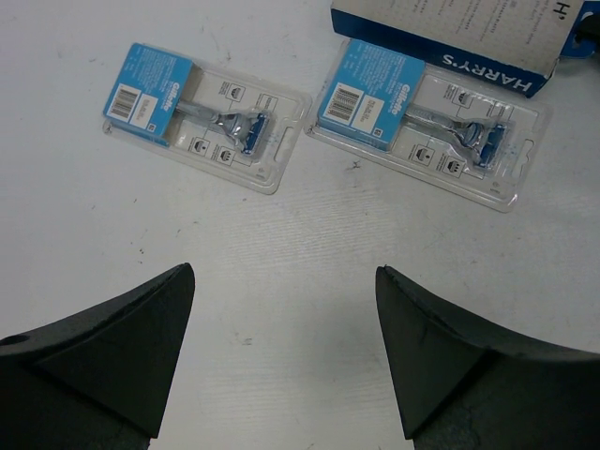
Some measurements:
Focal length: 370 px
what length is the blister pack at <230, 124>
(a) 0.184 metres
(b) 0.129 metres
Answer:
a
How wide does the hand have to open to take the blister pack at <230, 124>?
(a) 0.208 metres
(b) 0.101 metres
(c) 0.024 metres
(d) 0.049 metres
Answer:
b
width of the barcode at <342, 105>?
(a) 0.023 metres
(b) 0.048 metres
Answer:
a
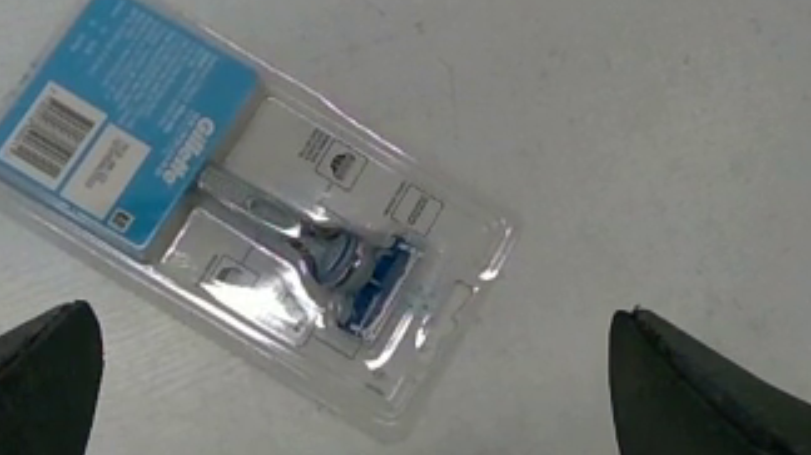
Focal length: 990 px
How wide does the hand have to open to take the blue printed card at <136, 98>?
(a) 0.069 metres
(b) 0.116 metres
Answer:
a
